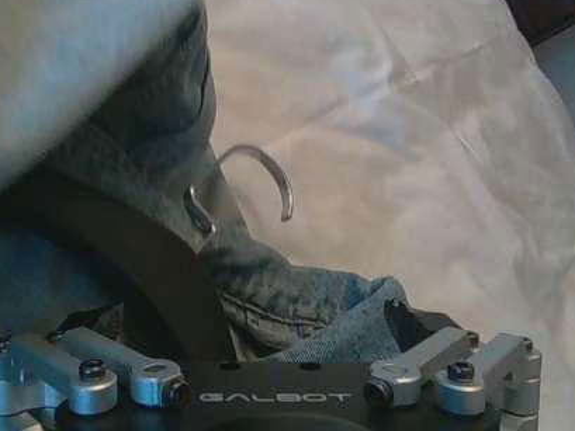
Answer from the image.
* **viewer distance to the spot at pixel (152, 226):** 25.0 cm
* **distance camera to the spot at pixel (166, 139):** 25.4 cm
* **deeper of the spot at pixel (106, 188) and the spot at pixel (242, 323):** the spot at pixel (242, 323)
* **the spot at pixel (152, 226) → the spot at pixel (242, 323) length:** 8.9 cm
